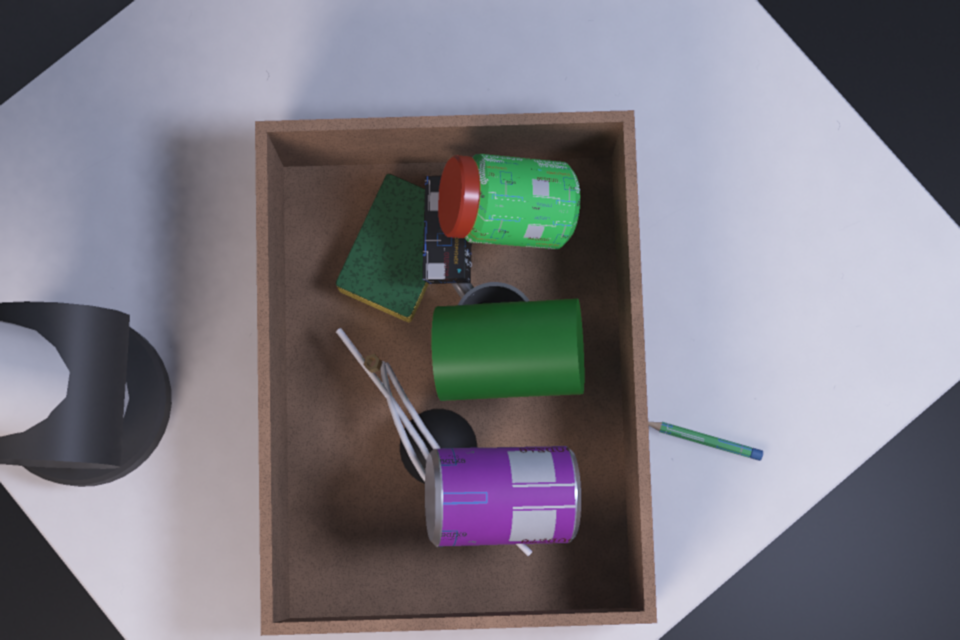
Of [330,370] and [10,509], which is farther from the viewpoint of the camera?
[10,509]

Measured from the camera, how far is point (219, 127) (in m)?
1.448

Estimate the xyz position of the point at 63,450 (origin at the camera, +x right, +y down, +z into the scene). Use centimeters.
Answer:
(-31.0, 9.7, 124.7)

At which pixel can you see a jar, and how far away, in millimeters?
[508,201], 1280 millimeters

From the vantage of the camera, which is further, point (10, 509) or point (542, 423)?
point (10, 509)

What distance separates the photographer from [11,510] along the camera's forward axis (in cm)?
213.5

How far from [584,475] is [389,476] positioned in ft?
0.534

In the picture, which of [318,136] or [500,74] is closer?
[318,136]

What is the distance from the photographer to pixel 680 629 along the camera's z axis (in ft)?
6.938

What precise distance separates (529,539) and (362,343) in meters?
0.251

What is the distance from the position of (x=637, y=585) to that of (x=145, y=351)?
44.4 cm

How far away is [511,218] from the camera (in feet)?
4.215

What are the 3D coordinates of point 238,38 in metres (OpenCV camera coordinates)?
(-0.210, -0.245, 1.459)

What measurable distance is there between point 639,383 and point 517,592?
21.9cm

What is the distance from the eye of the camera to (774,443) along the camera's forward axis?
140.9cm

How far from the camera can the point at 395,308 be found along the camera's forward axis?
1387mm

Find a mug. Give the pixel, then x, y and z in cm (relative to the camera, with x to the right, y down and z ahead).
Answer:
[508,350], at (2.1, 2.3, 126.2)

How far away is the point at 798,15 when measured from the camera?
7.321 feet

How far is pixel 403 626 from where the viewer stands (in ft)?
4.162
